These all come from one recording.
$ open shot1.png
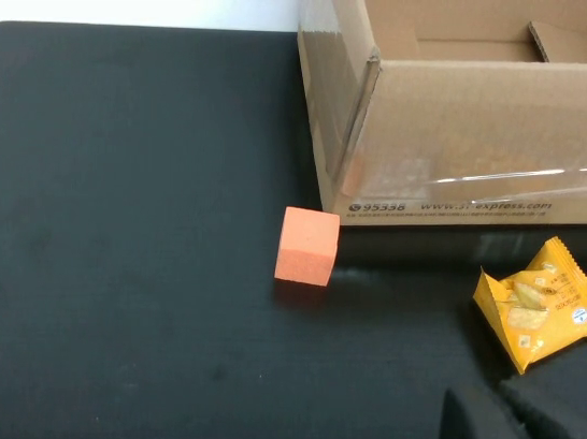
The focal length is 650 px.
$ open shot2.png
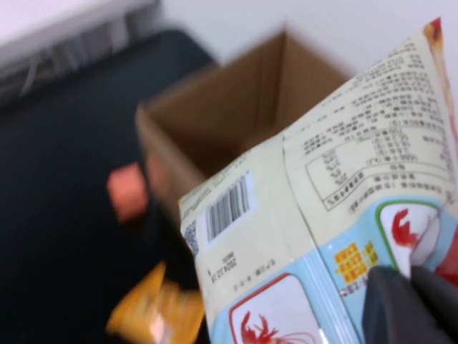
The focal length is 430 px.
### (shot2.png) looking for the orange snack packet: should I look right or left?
left

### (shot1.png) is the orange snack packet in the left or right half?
right

